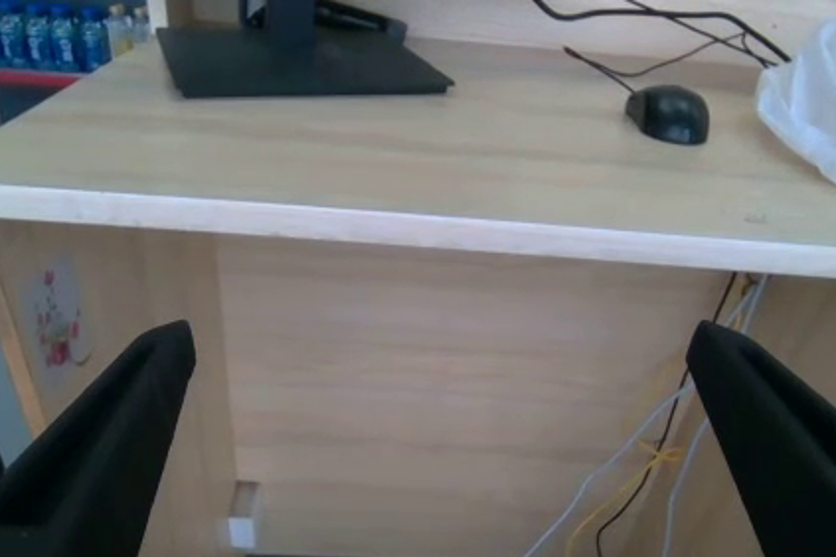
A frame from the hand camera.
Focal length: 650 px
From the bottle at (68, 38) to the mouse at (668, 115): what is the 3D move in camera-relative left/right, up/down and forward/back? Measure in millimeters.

right 1079 millimeters, then down 669 millimeters, then back 1171 millimeters

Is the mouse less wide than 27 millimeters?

no

